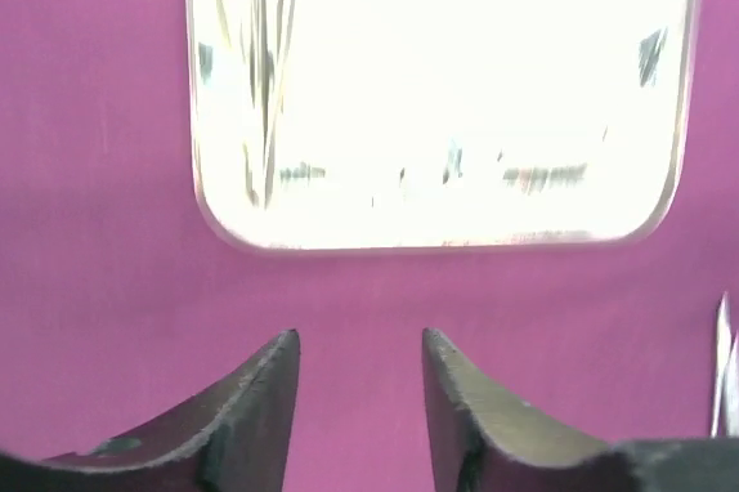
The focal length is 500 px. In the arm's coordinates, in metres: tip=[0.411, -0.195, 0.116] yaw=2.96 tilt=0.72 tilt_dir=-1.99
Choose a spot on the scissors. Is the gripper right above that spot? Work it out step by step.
Scissors: at (729, 401)
Going straight down, the gripper lands at: (328, 276)
Error right in the image ≈ 0.253 m
Error up in the image ≈ -0.091 m
Image right, in the arm's axes = (cos(yaw), sin(yaw)) = (cos(2.96), sin(2.96)) = (-0.984, 0.181)
Image up, in the arm's axes = (-sin(yaw), cos(yaw)) = (-0.181, -0.984)
Move = error right × image right + error up × image up = 0.253 × (-0.984, 0.181) + (-0.091) × (-0.181, -0.984) = (-0.232, 0.135) m
Target = tip + move = (0.411, -0.195) + (-0.232, 0.135) = (0.179, -0.060) m
Length of the move = √((-0.232)² + 0.135²) = 0.268 m
Lined up (within 0.02 m)? 0.268 ≥ 0.02, so no
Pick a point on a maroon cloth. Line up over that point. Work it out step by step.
Maroon cloth: at (111, 304)
Going straight down, the gripper lands at: (328, 276)
Error right in the image ≈ -0.098 m
Error up in the image ≈ -0.009 m
Image right, in the arm's axes = (cos(yaw), sin(yaw)) = (cos(2.96), sin(2.96)) = (-0.984, 0.181)
Image up, in the arm's axes = (-sin(yaw), cos(yaw)) = (-0.181, -0.984)
Move = error right × image right + error up × image up = -0.098 × (-0.984, 0.181) + (-0.009) × (-0.181, -0.984) = (0.098, -0.009) m
Target = tip + move = (0.411, -0.195) + (0.098, -0.009) = (0.509, -0.204) m
Length of the move = √(0.098² + (-0.009)²) = 0.098 m
Lined up already (within 0.02 m)? 0.098 ≥ 0.02, so no
